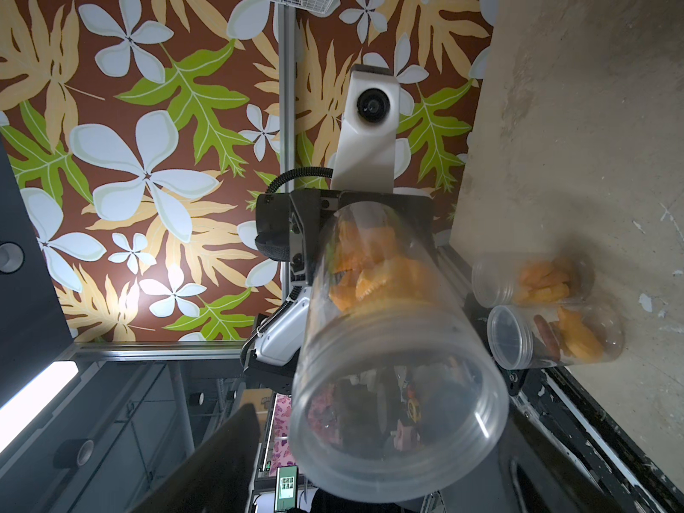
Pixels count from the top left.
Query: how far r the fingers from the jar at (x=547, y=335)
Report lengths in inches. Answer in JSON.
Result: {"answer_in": 11}
